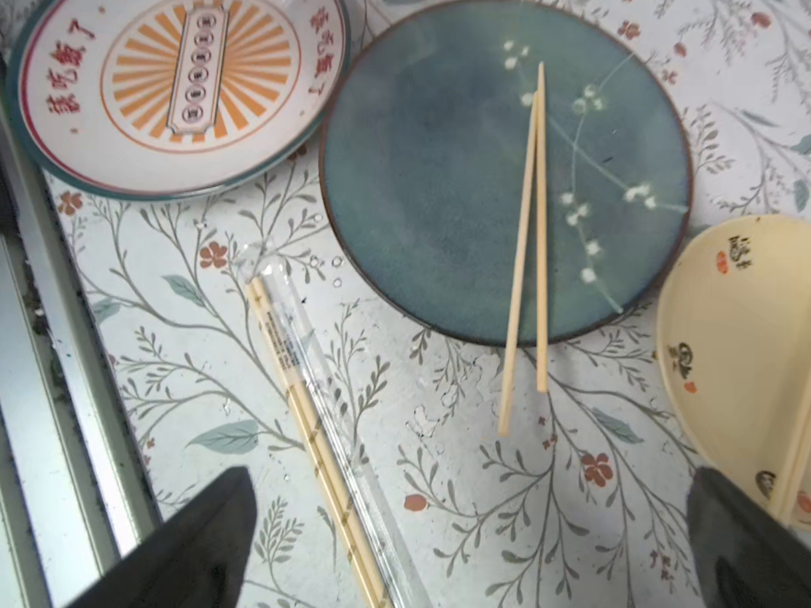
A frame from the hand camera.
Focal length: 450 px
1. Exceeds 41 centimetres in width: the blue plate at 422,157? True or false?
false
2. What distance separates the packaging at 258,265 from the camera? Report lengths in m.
0.255 metres
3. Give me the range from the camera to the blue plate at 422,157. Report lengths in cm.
27.3 centimetres
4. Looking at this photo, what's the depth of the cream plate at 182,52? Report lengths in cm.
29.7 centimetres
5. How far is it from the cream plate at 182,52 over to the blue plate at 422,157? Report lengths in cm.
17.8 centimetres
